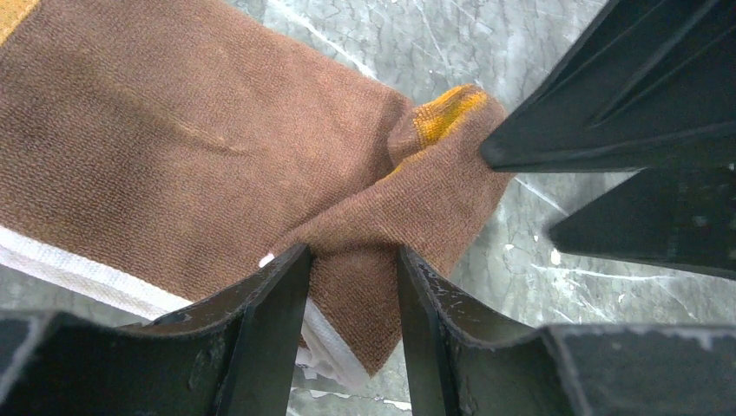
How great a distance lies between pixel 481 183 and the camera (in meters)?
0.155

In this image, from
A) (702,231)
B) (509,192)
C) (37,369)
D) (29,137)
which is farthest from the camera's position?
(509,192)

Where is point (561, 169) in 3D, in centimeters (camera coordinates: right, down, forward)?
(6.1, -1.3, 11.7)

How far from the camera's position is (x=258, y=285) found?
9.9 cm

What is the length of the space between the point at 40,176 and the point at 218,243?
61 millimetres

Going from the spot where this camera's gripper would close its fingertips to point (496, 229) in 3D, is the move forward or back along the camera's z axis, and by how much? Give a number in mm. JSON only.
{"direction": "forward", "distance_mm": 51}

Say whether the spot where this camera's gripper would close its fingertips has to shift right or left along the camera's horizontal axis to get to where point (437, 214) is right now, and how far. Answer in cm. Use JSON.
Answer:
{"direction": "right", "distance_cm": 3.4}

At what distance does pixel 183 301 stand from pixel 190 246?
21 mm

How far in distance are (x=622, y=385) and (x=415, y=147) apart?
0.444 ft

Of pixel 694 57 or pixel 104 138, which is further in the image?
pixel 104 138

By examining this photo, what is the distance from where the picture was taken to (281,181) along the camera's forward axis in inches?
6.35

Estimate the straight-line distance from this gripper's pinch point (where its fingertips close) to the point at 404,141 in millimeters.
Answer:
53

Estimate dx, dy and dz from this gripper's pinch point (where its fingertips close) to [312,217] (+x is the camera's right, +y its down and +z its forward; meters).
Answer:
(-0.017, -0.015, 0.012)

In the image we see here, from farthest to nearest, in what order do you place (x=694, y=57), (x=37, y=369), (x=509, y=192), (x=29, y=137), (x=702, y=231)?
(x=509, y=192), (x=702, y=231), (x=29, y=137), (x=694, y=57), (x=37, y=369)

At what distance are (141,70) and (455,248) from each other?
14.3cm

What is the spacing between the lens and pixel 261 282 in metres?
0.101

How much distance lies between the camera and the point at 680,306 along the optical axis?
21.8 centimetres

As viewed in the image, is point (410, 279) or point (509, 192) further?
point (509, 192)

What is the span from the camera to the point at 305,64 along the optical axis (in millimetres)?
172

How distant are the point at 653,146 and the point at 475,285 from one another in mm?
110

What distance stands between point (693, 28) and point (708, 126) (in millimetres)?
26

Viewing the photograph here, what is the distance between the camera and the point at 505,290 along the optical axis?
19.4cm

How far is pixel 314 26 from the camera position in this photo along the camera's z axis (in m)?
0.199

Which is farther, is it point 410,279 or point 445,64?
point 445,64

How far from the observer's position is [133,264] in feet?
0.454

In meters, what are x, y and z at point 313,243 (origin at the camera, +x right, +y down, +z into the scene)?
(-0.021, 0.013, 0.148)

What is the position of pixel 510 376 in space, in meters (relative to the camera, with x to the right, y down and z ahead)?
(0.015, 0.017, 0.038)
